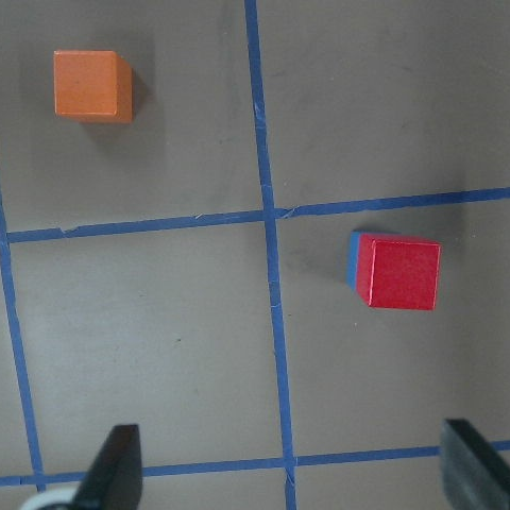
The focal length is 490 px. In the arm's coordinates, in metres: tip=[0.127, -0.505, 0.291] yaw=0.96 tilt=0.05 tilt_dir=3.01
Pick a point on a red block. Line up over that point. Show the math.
Red block: at (398, 266)
Spot straight below the gripper: (272, 296)
Offset right in the picture ~ 0.088 m
Offset up in the picture ~ 0.035 m
Picture right, in the arm's axes = (cos(yaw), sin(yaw)) = (cos(0.96), sin(0.96)) = (0.574, 0.819)
Picture up, in the arm's axes = (-sin(yaw), cos(yaw)) = (-0.819, 0.574)
Move = offset right * picture right + offset up * picture up = 0.088 * (0.574, 0.819) + 0.035 * (-0.819, 0.574) = (0.022, 0.092) m
Goal = tip + move = (0.127, -0.505) + (0.022, 0.092) = (0.149, -0.413) m
Length of the move = sqrt(0.022**2 + 0.092**2) = 0.095 m
Lined up before the move (within 0.02 m)? 0.095 >= 0.02, so no
